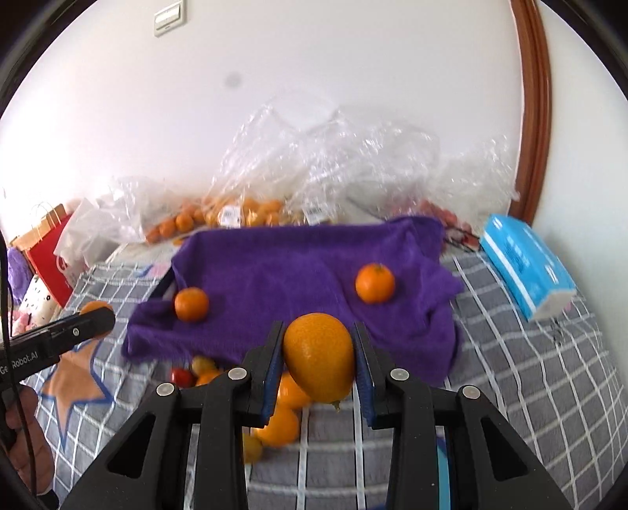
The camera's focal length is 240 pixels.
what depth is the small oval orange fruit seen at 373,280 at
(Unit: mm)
The camera is 245 millimetres from the small oval orange fruit seen at 373,280.

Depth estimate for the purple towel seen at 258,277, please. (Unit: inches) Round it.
Approximately 12 inches.

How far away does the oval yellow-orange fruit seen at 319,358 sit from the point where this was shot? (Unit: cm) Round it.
Somewhere near 9 centimetres.

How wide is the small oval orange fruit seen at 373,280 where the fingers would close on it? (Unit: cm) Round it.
4 centimetres or so.

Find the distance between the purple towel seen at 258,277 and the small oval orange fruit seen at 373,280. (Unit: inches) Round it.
Roughly 6 inches in a straight line.

